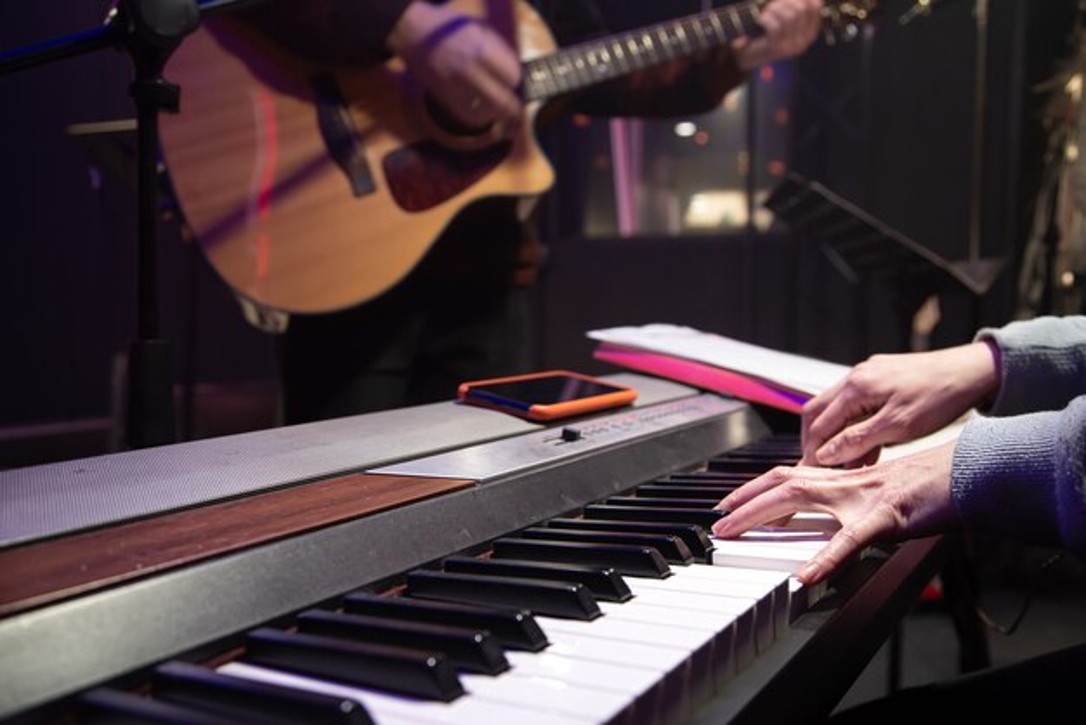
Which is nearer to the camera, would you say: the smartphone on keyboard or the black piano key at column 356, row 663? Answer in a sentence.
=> The black piano key sits closer.
